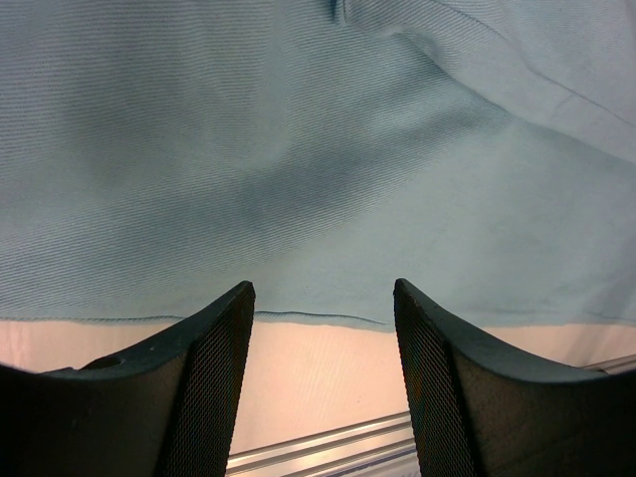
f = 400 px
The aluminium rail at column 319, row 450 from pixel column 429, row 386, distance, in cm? 29.3 cm
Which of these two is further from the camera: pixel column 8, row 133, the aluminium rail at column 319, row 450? the aluminium rail at column 319, row 450
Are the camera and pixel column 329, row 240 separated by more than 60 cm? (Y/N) N
